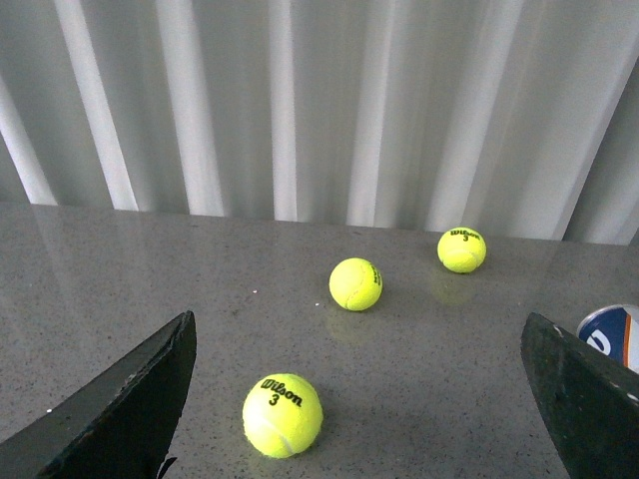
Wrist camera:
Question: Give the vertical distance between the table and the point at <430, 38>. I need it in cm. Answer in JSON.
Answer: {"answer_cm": 31.1}

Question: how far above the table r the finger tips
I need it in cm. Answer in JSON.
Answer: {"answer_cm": 26.9}

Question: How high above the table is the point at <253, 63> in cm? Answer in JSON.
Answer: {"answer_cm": 26.2}

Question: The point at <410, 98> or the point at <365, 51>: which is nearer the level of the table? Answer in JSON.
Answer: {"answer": "point at <410, 98>"}

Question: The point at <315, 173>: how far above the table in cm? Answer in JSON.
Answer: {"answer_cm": 9.5}

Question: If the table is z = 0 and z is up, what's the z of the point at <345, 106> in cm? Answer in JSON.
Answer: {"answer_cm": 21.0}

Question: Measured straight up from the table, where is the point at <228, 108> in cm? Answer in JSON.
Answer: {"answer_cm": 19.4}

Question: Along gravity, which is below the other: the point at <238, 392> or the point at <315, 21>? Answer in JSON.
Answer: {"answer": "point at <238, 392>"}

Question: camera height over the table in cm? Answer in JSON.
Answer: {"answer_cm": 33.9}

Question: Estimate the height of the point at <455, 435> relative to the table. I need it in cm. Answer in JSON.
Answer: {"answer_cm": 0.0}

